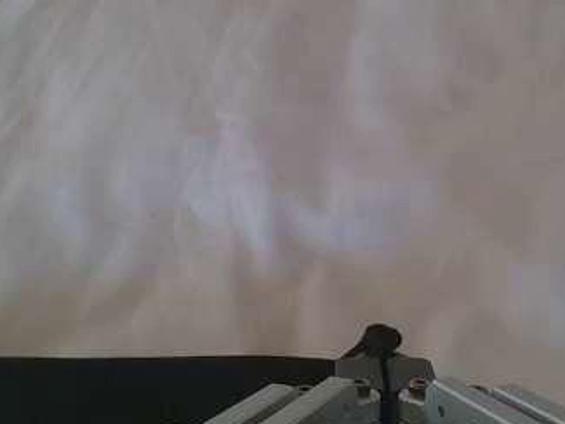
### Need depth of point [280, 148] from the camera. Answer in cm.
Approx. 31.3 cm.

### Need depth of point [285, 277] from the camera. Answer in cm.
Approx. 27.3 cm.

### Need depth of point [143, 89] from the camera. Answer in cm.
Approx. 37.2 cm.

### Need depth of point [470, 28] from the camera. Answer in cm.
Approx. 31.4 cm.

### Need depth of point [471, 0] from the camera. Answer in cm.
Approx. 32.4 cm.

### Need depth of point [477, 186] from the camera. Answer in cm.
Approx. 26.3 cm.

